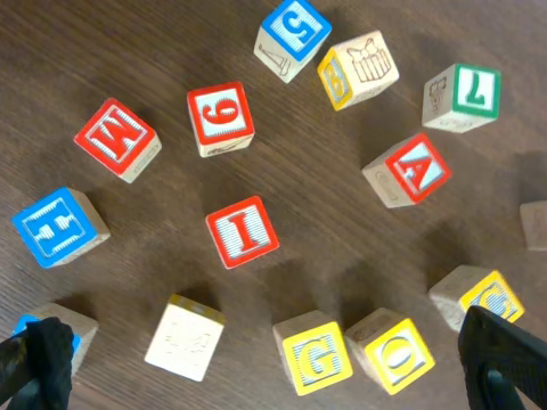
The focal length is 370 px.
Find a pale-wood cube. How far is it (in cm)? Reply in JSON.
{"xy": [473, 286], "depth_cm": 20.7}
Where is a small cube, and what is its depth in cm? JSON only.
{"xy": [384, 339], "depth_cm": 19.5}
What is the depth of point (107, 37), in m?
0.22
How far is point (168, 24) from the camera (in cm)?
22.6
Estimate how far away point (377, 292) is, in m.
0.23
